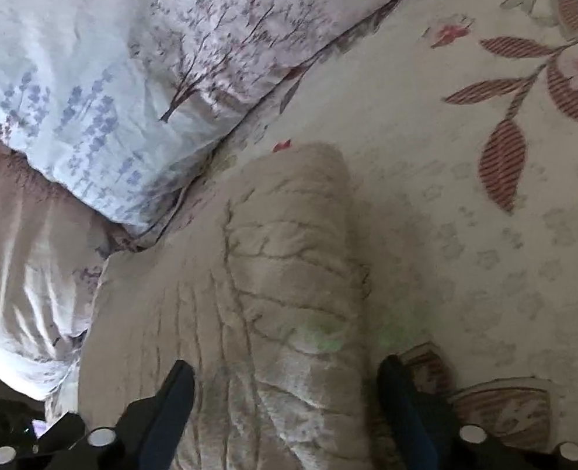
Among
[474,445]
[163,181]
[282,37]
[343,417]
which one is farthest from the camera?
[163,181]

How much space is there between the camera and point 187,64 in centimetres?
20.8

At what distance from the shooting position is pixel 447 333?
0.357ft

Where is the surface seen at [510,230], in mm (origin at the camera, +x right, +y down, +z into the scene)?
(74, -3, 104)

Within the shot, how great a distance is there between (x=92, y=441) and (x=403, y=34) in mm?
227

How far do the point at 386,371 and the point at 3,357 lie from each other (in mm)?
562

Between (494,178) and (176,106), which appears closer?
(494,178)

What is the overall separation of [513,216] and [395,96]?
0.294 ft

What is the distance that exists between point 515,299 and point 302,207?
7.5cm

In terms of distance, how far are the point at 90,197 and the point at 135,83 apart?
5.16 inches

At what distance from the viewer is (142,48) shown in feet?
0.63

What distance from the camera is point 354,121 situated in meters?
0.18

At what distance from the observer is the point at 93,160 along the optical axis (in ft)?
0.85

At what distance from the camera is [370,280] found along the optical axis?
0.14 m

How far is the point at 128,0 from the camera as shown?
16.3 centimetres

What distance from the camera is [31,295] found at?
336 millimetres

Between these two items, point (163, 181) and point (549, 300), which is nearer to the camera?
point (549, 300)

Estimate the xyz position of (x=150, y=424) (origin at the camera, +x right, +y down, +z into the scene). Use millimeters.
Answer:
(-36, 48, 78)

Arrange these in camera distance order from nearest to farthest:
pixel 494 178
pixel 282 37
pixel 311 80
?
pixel 494 178
pixel 282 37
pixel 311 80

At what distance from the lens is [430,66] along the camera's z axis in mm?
154

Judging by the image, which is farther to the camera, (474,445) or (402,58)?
(402,58)

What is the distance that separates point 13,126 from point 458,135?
32.4 cm

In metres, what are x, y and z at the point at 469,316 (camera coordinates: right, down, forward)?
(0.059, 0.025, 0.105)
